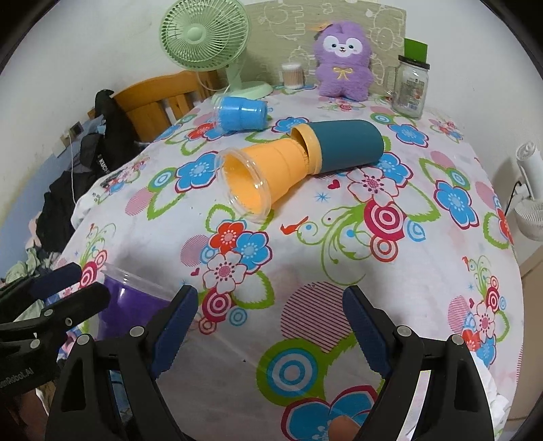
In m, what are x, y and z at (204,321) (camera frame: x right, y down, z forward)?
(-0.056, 0.077, 0.162)

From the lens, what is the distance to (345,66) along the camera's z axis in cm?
33.3

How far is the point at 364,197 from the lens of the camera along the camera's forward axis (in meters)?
0.216

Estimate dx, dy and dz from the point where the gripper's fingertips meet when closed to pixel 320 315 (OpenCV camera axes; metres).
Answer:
(0.039, 0.030, 0.023)

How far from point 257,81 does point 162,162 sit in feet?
1.269

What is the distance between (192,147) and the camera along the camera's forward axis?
34.0 centimetres

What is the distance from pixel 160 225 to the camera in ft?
0.775

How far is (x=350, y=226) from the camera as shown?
19.7 cm

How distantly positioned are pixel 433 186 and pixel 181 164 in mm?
384

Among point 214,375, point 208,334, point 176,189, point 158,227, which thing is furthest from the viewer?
point 176,189

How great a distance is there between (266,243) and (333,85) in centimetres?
42.0

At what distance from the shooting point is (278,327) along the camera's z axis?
0.499 ft

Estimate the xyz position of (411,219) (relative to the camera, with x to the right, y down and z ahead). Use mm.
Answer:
(153, -13, 189)

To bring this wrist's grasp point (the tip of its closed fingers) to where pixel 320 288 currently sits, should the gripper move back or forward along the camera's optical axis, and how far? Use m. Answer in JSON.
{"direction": "forward", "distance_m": 0.037}

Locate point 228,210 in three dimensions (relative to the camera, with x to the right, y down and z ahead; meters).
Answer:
(-0.047, -0.024, 0.233)

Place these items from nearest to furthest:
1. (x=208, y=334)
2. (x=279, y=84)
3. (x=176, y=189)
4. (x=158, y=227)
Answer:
(x=208, y=334) → (x=158, y=227) → (x=176, y=189) → (x=279, y=84)

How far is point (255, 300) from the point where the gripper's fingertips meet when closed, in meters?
0.046

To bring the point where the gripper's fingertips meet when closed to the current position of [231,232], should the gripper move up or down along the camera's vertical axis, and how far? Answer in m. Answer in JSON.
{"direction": "up", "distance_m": 0.036}

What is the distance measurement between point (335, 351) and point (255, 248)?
0.117m

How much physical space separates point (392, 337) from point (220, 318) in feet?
0.445

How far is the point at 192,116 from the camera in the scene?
44.6 cm

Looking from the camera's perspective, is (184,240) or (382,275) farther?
(184,240)

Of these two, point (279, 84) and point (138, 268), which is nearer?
point (138, 268)

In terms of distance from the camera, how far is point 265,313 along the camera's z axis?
16.0 cm

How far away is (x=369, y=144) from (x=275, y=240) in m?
0.161

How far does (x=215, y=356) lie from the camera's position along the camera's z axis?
0.143 meters
